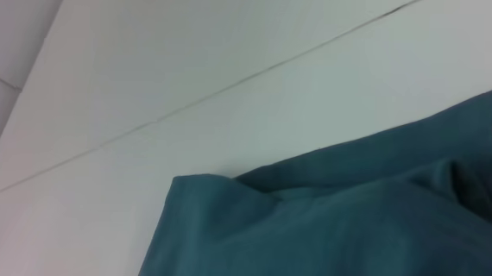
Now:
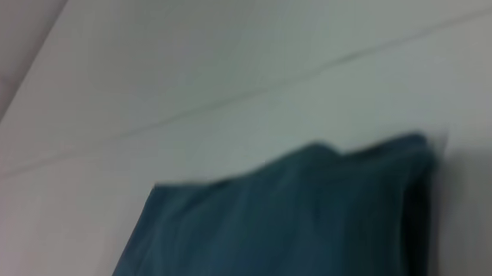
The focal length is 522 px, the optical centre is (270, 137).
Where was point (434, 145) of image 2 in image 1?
out of view
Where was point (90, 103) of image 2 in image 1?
[98, 98]
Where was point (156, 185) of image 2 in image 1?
[181, 177]
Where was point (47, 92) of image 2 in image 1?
[52, 92]
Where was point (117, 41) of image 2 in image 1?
[122, 30]
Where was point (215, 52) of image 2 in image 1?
[232, 27]
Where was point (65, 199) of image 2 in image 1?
[80, 202]
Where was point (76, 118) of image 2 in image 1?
[85, 115]
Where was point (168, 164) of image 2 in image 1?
[192, 154]
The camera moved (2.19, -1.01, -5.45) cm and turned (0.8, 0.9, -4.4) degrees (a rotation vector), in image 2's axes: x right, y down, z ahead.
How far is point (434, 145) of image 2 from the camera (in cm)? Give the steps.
In image 1: out of view, so can't triangulate
Estimated depth ≈ 31.3 cm
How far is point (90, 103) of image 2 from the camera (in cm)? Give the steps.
In image 1: (98, 98)
Lens distortion: small
With the camera's turn undone = (98, 98) rotated by (-0.8, -0.9, 4.4) degrees = (92, 92)
Parallax in y = 92 - 103 = -11 px
Pixels from centre = 92 - 137 = -45 px
Depth = (focal length × move down - pixels from centre × move ahead) / parallax = (522 × (-1.01) - (-45) × (-5.45)) / (-11) = (-527.22 - 245.25) / (-11) = -772.47 / (-11) = 70.2 cm
